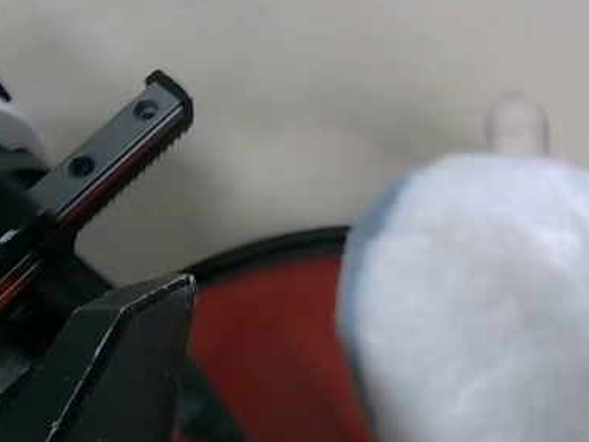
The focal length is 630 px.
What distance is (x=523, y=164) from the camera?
136mm

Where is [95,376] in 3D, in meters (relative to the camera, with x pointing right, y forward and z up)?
(-0.021, 0.068, -0.017)

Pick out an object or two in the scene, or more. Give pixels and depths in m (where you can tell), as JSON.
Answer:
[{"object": "lining bulge", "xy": [510, 322], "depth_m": 0.123}, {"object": "small pale nub", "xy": [517, 122]}]

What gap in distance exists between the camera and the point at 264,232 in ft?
0.706

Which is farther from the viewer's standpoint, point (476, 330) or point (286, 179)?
point (286, 179)

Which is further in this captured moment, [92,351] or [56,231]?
[56,231]

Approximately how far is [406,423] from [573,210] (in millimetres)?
56

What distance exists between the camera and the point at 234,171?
23.4cm

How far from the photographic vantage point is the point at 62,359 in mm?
70

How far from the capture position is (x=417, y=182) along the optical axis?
13.9 cm

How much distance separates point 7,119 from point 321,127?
122 millimetres

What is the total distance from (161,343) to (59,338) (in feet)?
0.055

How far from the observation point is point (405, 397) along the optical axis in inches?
4.90

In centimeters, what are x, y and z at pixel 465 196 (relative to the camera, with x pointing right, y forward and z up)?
(3.7, 13.2, 0.5)

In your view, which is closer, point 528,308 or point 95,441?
point 95,441

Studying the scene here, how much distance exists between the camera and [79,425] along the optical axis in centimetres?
6.3

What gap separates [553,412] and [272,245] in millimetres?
104

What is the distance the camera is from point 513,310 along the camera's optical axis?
0.404 feet
